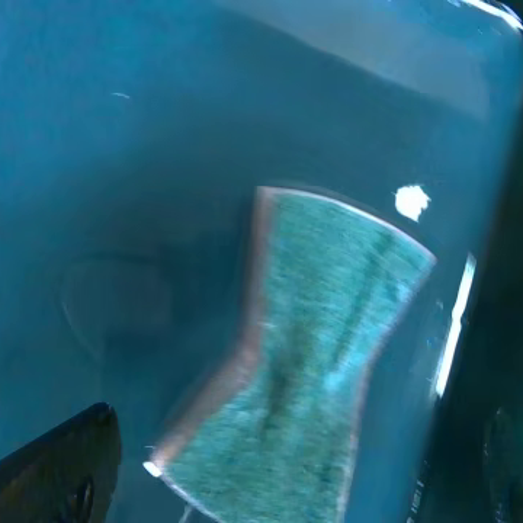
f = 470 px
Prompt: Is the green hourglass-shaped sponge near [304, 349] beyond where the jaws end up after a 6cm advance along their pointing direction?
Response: No

